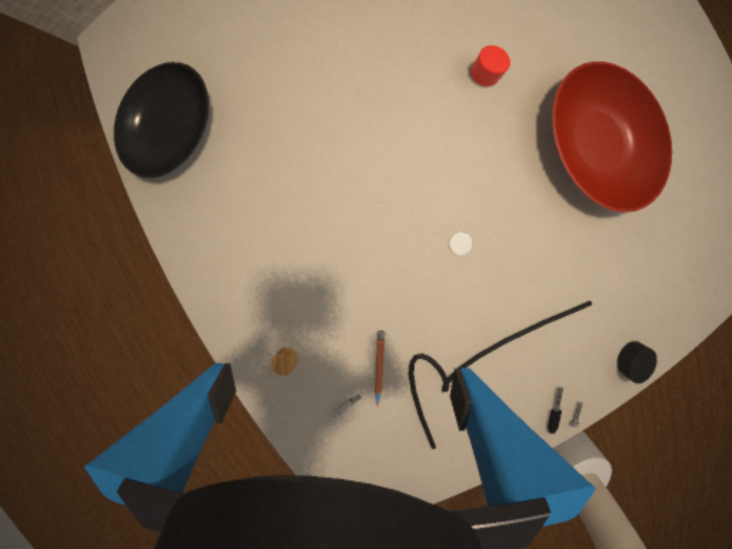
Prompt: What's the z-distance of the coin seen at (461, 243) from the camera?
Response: 33.5 cm

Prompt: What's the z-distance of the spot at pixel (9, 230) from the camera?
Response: 123.3 cm

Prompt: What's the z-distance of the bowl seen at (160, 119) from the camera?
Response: 33.0 cm

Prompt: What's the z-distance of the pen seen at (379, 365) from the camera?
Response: 35.3 cm

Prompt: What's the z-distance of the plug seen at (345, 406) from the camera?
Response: 36.2 cm

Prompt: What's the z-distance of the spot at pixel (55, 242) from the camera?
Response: 121.8 cm

